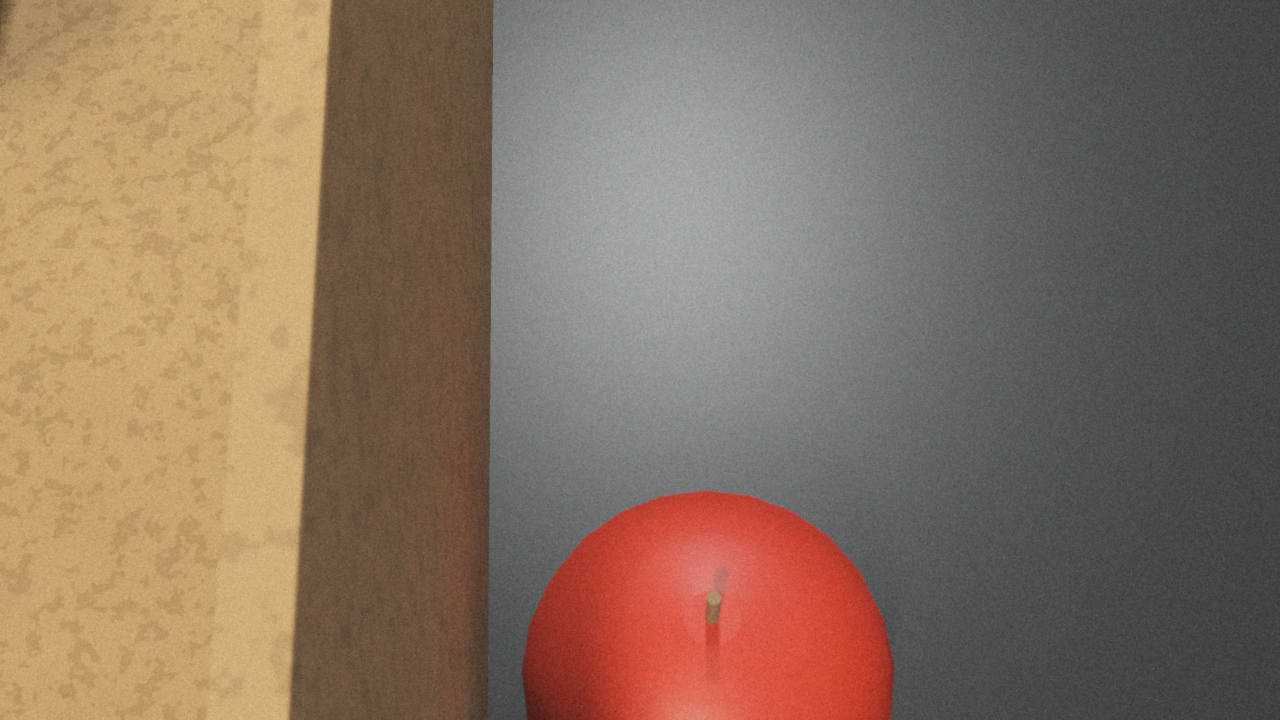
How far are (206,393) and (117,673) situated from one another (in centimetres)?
6.8

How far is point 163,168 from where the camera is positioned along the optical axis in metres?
0.45

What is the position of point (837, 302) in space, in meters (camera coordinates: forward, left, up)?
(0.438, -0.047, 0.014)

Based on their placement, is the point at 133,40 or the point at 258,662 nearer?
the point at 258,662

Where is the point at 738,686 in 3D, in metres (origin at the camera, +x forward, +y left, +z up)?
(0.327, -0.017, -0.058)

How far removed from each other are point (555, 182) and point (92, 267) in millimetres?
113

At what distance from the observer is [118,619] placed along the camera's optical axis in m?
0.40

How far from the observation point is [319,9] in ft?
0.67

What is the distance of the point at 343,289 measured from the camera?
206mm

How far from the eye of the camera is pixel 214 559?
0.41 metres

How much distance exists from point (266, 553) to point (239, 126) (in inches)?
11.92

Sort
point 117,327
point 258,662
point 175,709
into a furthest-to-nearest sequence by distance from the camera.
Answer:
1. point 117,327
2. point 175,709
3. point 258,662

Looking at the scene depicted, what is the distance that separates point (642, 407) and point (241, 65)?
13.9 cm

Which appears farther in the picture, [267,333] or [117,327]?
[117,327]

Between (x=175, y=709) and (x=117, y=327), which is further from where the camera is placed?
(x=117, y=327)

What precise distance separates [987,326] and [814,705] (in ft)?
0.44

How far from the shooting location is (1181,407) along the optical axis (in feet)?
1.39

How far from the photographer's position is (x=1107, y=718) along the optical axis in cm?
39.0

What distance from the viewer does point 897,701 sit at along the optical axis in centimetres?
39.2

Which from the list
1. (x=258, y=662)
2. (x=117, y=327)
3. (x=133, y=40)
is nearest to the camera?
(x=258, y=662)

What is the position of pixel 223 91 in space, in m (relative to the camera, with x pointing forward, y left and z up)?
(0.464, 0.105, 0.067)

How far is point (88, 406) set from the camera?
0.42m

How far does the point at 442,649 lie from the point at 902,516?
14.3 cm
